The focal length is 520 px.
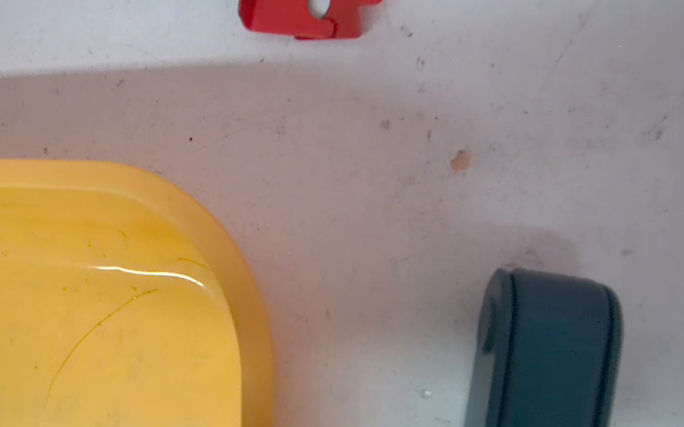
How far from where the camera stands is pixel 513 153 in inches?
7.61

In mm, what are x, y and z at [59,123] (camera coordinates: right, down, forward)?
(-120, -37, 205)

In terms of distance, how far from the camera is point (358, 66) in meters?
0.200

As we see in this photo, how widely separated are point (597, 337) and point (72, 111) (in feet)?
0.644

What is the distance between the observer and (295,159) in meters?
0.197

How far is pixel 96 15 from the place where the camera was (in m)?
0.210

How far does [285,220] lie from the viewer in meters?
0.195

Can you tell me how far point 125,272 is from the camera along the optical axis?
0.195 meters

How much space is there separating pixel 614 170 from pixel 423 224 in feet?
0.182

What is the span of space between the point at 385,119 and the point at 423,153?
1.7cm

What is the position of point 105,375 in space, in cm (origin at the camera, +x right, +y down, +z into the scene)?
(-9.3, 6.0, 19.0)

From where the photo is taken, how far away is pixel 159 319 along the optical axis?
19.2 cm

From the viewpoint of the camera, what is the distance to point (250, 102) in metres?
0.201

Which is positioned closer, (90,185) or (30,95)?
(90,185)

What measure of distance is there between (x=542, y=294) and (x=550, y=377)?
0.020 meters

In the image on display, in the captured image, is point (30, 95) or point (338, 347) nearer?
point (338, 347)

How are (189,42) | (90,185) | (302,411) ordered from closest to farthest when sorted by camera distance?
(90,185) < (302,411) < (189,42)

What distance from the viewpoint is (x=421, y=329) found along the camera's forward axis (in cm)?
18.7

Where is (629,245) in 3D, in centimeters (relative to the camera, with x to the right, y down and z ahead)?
(8.1, 1.0, 18.8)

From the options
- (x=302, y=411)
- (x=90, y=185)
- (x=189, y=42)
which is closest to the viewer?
(x=90, y=185)

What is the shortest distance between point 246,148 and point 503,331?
102 millimetres

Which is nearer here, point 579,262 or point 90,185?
point 90,185
